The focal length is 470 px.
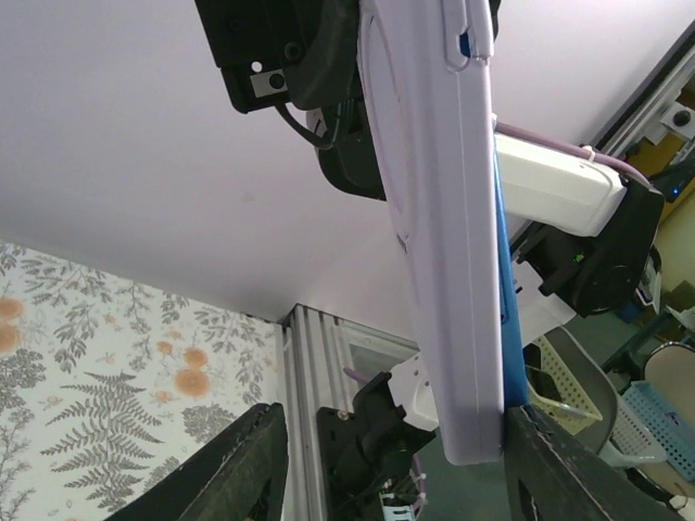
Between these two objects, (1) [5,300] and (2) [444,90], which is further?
(1) [5,300]

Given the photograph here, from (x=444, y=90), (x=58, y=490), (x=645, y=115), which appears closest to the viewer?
(x=444, y=90)

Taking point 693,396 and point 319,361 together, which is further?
point 693,396

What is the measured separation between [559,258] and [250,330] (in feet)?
1.49

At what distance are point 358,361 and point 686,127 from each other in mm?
618

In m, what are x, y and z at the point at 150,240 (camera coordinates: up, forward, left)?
(0.029, 0.690, 0.277)

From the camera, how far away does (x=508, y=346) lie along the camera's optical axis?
9.3cm

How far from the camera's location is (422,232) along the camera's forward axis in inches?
3.23

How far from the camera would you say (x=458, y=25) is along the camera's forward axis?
71 mm

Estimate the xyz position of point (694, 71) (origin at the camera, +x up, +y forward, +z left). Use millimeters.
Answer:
(276, 634, -504)

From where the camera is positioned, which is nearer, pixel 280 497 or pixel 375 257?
pixel 280 497

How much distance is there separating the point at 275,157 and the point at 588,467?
62.9cm

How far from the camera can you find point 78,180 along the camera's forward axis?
2.059ft

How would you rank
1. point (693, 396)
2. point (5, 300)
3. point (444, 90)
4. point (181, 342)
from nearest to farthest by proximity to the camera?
point (444, 90)
point (5, 300)
point (181, 342)
point (693, 396)

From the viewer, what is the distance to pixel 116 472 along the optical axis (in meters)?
0.45

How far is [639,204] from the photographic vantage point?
34.5cm

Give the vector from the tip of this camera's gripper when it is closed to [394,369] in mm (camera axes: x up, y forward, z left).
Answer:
(-83, 411, -41)

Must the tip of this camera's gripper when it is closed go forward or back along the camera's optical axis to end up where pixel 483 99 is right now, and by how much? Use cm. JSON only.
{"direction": "back", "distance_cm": 2.1}

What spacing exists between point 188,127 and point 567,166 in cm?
46.8

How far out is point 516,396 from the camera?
0.09 metres

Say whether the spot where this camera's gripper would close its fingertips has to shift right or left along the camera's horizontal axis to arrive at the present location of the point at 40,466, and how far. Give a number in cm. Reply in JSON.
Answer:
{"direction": "left", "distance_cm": 27.1}

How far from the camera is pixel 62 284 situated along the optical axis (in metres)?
0.59

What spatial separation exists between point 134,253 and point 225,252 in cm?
12.4

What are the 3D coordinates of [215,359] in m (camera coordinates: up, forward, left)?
(-0.127, 0.618, 0.167)

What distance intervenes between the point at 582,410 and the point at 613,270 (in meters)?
0.59

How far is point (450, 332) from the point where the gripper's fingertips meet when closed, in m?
0.02

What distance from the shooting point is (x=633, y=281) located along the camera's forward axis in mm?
384
